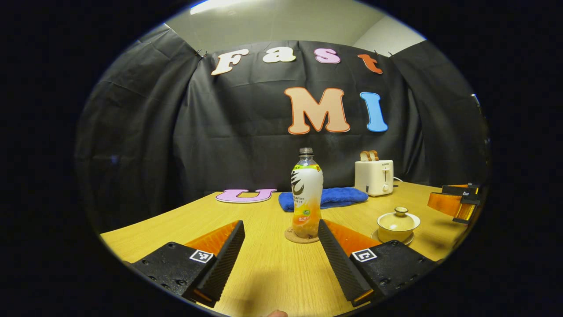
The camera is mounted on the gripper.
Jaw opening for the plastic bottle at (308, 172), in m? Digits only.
0.055
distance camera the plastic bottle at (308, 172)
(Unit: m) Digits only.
0.246
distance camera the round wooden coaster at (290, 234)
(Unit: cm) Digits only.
28.1
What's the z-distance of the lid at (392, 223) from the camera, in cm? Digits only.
19.3
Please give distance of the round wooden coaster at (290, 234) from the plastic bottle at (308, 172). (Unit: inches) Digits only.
6.9
